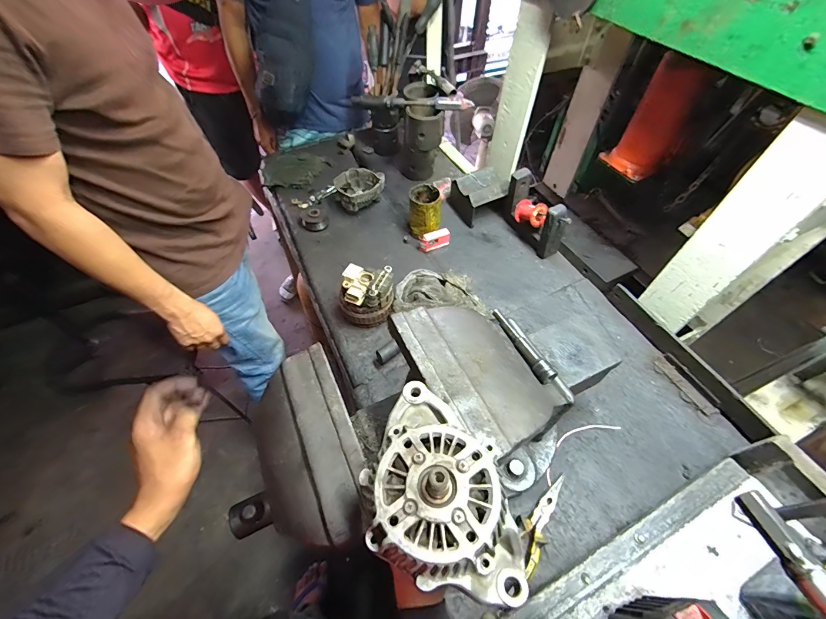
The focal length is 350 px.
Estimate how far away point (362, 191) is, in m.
0.938
